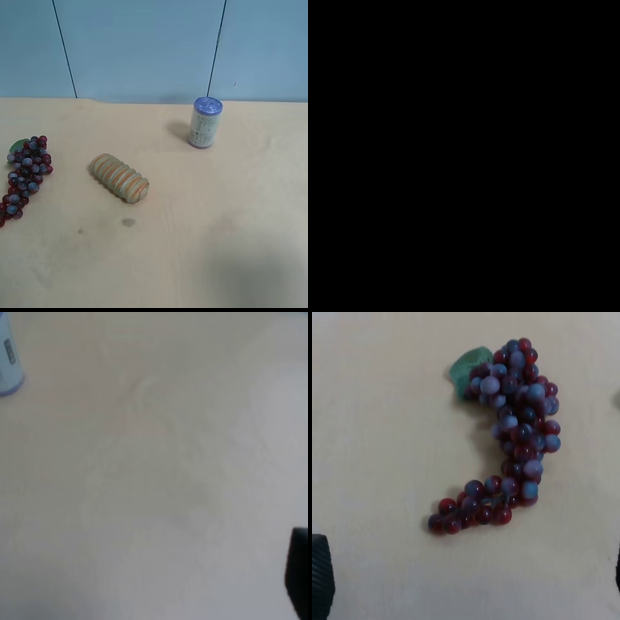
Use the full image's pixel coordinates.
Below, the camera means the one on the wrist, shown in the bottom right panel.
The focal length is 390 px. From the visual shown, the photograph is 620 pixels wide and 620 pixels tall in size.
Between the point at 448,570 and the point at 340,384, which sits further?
the point at 340,384

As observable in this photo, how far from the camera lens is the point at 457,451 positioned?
0.43 meters

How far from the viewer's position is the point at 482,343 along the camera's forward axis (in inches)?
20.44

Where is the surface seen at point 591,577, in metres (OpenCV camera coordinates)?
(0.113, 0.101, 0.357)

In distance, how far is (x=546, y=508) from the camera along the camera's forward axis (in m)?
0.39

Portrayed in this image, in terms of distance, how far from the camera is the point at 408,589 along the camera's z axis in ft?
1.15

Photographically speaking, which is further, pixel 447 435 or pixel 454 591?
pixel 447 435

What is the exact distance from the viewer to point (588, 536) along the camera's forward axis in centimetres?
37.7

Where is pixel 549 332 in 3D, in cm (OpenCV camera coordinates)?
(11.2, -18.0, 53.1)

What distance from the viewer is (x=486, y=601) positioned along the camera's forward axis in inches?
13.58

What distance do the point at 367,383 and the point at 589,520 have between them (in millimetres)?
302

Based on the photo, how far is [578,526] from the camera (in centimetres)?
38.2

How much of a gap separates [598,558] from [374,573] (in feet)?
0.68

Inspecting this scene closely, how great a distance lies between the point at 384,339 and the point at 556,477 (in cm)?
29.4

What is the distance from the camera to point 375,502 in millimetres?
396

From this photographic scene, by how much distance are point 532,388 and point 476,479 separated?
0.11 metres

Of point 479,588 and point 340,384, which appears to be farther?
point 340,384
